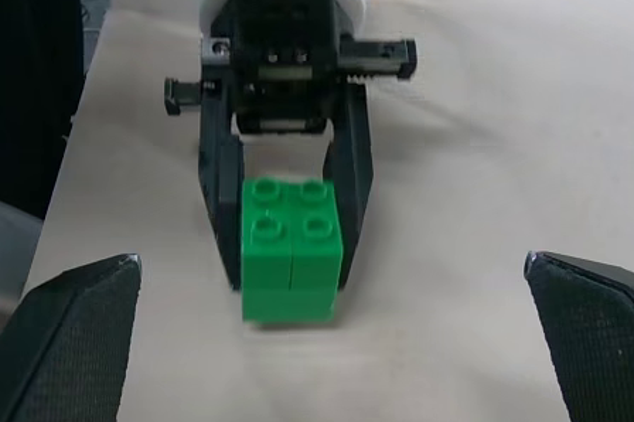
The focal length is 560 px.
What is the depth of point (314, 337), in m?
0.199
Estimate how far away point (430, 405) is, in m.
0.184
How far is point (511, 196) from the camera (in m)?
0.238
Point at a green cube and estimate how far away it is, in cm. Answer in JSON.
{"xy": [299, 248], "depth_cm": 17.2}
